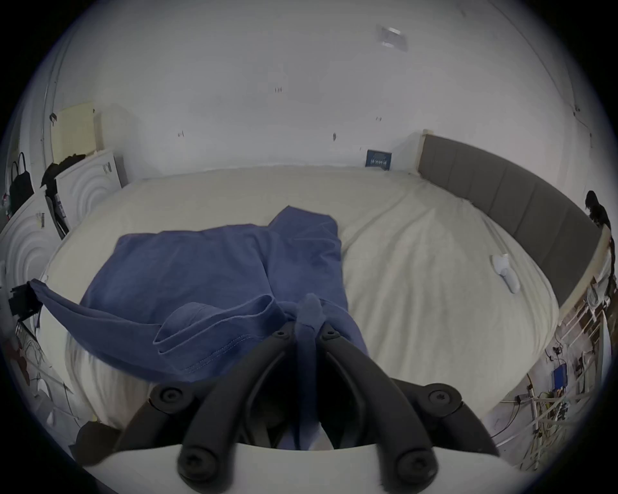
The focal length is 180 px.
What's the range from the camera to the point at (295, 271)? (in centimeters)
30.2 cm
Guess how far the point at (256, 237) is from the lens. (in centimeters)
35.6 cm
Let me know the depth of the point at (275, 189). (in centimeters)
62.3 cm
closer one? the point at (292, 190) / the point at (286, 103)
the point at (292, 190)
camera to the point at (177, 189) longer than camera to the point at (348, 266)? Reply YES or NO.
YES
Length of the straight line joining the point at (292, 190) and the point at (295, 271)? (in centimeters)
39.1 cm
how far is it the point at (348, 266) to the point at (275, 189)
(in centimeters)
42.3 cm
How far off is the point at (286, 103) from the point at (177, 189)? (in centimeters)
75.2 cm
